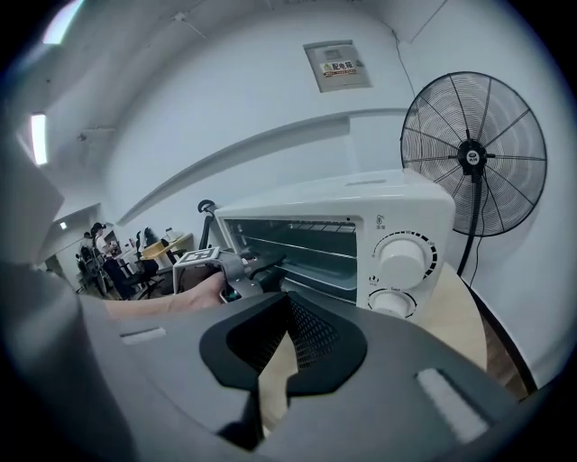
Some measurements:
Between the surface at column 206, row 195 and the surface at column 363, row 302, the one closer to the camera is the surface at column 363, row 302.
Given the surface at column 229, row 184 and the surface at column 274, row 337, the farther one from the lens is the surface at column 229, row 184.
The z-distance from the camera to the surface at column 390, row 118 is 80.7 cm.
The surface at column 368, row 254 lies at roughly 11.4 cm from the camera.
